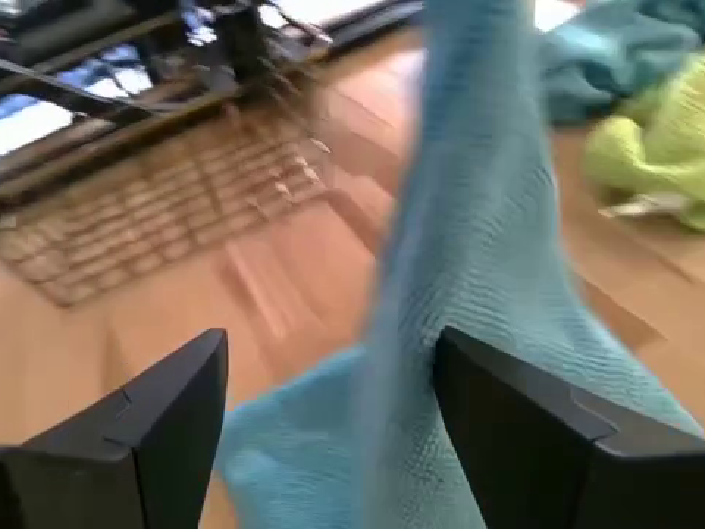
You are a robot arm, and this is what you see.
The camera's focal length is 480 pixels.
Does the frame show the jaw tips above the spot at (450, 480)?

yes

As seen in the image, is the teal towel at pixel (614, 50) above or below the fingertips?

above

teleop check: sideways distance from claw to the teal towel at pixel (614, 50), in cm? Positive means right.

+23.9

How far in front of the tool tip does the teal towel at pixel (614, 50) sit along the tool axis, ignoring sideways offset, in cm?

30.0

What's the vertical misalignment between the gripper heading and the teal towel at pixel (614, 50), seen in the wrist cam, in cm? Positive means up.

+8.4

